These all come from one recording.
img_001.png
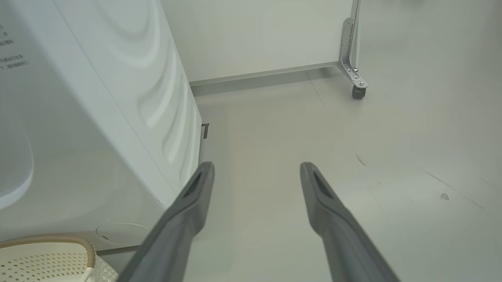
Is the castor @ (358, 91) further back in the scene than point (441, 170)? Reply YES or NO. YES
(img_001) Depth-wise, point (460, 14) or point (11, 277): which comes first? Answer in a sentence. Pretty sure it's point (11, 277).
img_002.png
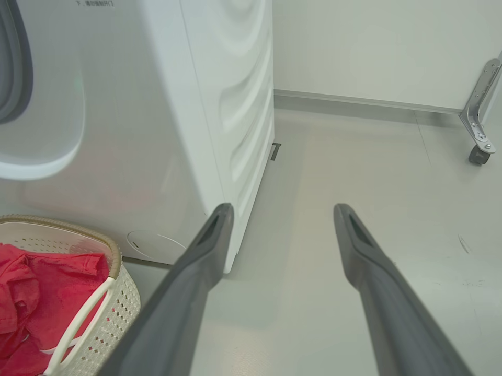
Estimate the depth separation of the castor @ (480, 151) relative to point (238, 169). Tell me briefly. Approximately 20.4 centimeters.
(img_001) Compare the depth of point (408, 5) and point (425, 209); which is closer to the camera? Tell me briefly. Looks like point (425, 209).
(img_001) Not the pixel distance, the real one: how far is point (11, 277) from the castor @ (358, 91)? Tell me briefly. Straight line: 112.2 centimeters.
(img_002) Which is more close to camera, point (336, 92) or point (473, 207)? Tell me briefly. Point (473, 207), I think.
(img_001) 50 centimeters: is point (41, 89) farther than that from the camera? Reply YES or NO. NO
